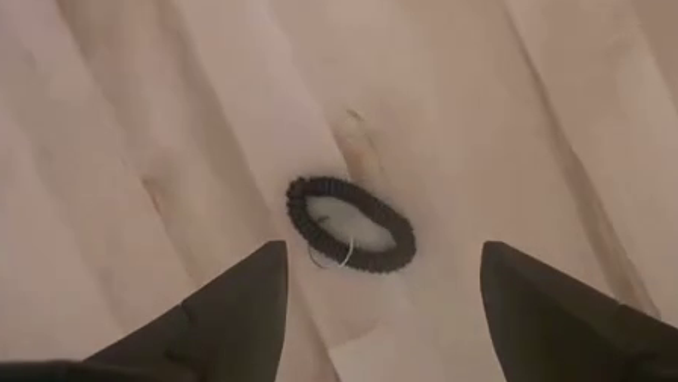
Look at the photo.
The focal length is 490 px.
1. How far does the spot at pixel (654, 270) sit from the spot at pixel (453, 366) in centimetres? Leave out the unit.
10.5
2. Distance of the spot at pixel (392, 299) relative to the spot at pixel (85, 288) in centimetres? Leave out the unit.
16.8
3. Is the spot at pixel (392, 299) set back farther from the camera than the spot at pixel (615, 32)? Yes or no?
Yes.
